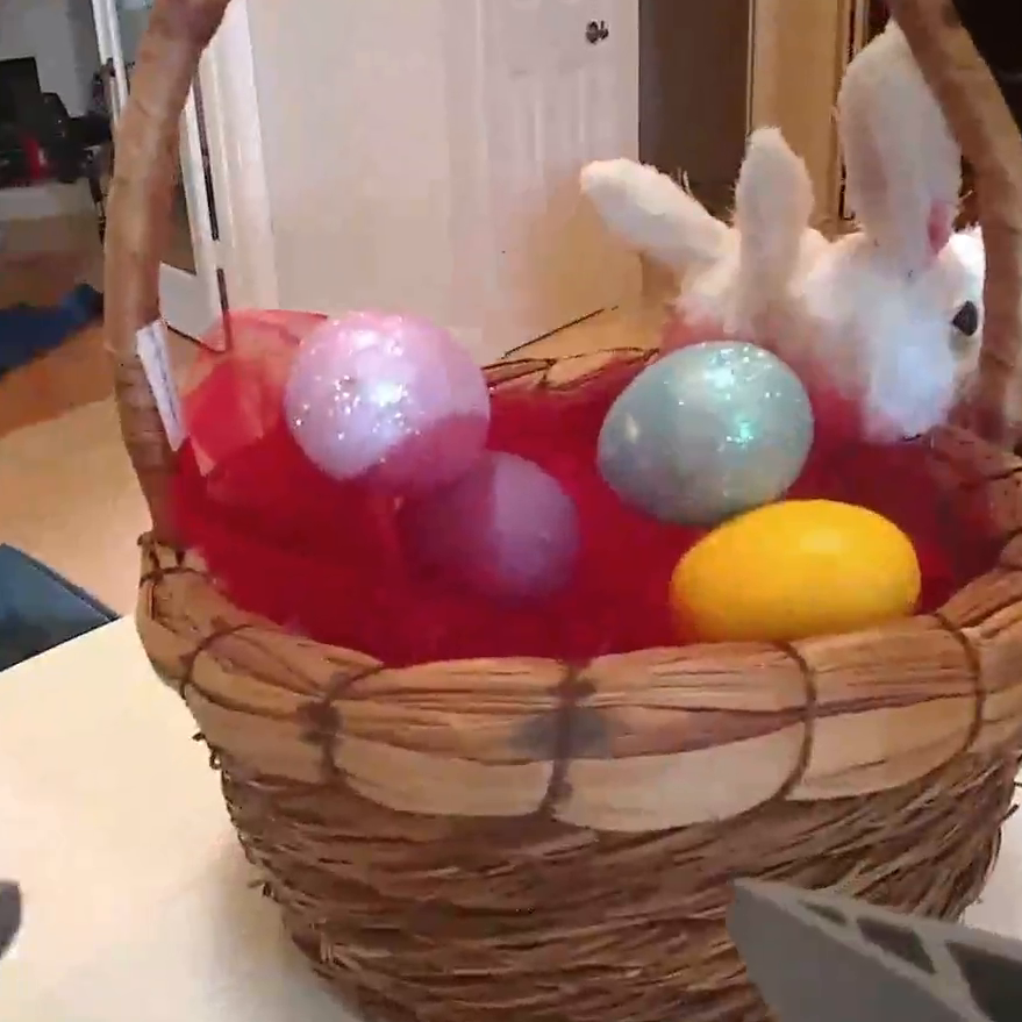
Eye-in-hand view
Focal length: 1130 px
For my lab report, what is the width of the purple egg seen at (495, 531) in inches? 1.4 inches.
